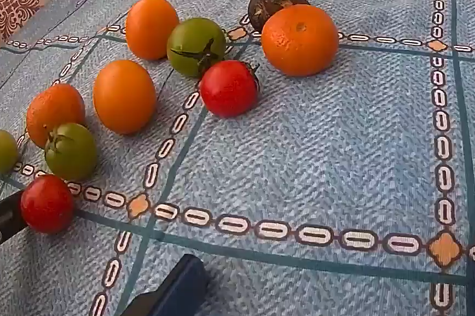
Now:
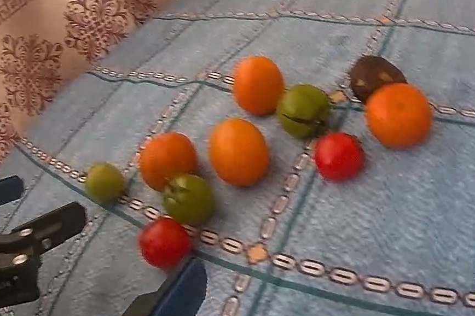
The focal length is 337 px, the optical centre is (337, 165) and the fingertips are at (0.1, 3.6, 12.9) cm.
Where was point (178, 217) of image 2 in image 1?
[58, 171]
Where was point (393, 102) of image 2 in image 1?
[292, 23]
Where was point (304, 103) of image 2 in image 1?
[193, 35]
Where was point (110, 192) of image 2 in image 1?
[5, 161]
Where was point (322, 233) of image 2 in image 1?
[209, 175]
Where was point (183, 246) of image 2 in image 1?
[65, 205]
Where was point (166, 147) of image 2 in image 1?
[49, 98]
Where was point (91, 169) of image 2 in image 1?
out of view
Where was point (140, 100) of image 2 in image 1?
[44, 65]
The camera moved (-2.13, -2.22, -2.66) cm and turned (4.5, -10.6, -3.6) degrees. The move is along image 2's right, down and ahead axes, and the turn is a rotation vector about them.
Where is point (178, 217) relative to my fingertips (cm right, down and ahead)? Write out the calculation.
In image 1: (58, 171)
Lens distortion: too large to triangulate
Depth by eye: about 16.8 cm
Right of the camera: about -8.7 cm
Down from the camera: about 2.8 cm
From the fingertips = (right, down, depth) - fingertips = (-8.7, 2.8, 16.8) - (0.1, 3.6, 12.9) = (-8.8, -0.8, 3.9) cm
Between the fingers? no
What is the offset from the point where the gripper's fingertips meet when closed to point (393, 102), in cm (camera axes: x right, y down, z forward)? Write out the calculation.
In image 1: (292, 23)
Lens distortion: too large to triangulate
Depth by eye: about 18.6 cm
Right of the camera: about 3.2 cm
Down from the camera: about -3.6 cm
From the fingertips = (right, down, depth) - fingertips = (3.2, -3.6, 18.6) - (0.1, 3.6, 12.9) = (3.1, -7.2, 5.7) cm
Between the fingers? no
